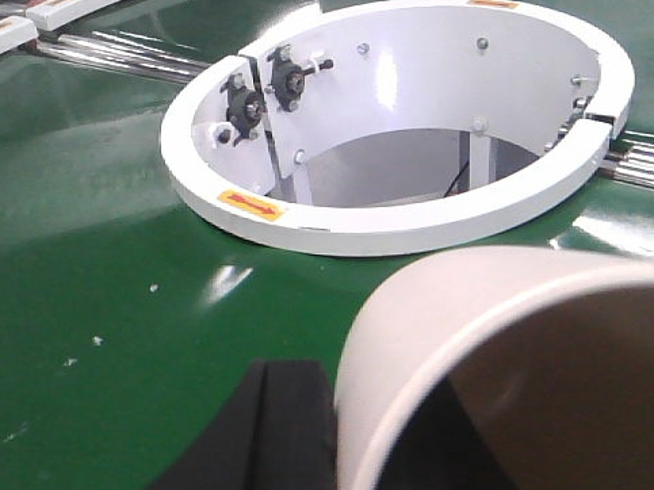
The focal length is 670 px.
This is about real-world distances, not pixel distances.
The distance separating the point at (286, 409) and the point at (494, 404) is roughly 9.2 centimetres.
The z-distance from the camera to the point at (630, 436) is 13.8 centimetres.
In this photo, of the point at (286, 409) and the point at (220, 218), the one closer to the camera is the point at (286, 409).
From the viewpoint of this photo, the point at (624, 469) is 13.7 centimetres away.
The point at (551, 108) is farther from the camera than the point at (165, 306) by 35.4 centimetres.
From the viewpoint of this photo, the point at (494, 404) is 17.8 centimetres away.
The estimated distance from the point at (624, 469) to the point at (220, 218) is 61.0 centimetres.
